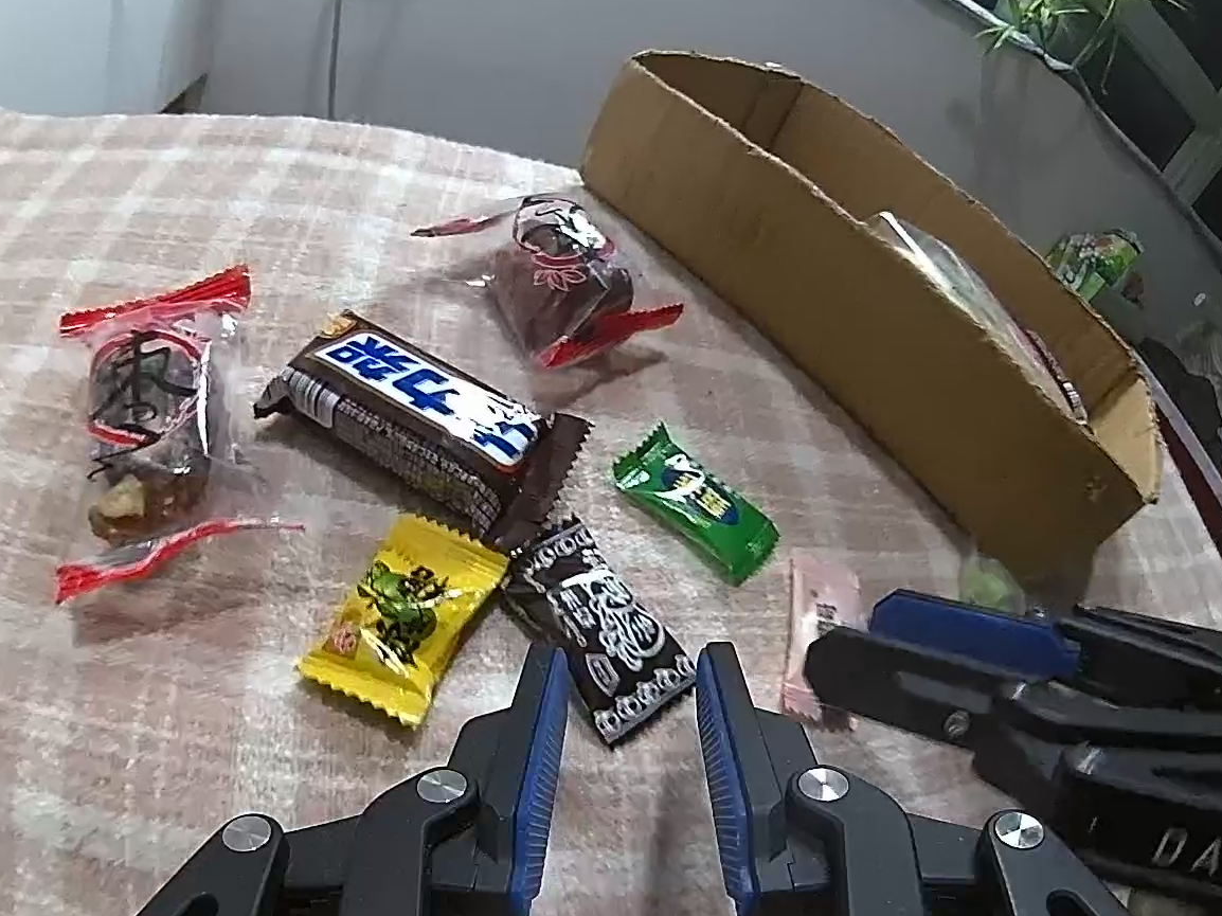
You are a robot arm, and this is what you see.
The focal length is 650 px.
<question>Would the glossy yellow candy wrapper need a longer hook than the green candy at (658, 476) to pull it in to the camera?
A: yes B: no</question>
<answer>B: no</answer>
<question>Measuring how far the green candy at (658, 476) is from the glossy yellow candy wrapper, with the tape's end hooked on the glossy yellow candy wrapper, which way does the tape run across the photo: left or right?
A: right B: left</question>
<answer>A: right</answer>
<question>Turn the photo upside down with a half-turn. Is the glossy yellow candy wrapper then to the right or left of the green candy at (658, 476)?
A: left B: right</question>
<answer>B: right</answer>
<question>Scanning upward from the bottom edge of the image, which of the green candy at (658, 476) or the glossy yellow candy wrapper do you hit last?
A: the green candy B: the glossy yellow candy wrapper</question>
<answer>A: the green candy</answer>
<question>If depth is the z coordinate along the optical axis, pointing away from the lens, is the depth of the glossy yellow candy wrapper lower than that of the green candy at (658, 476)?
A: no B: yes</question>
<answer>B: yes</answer>
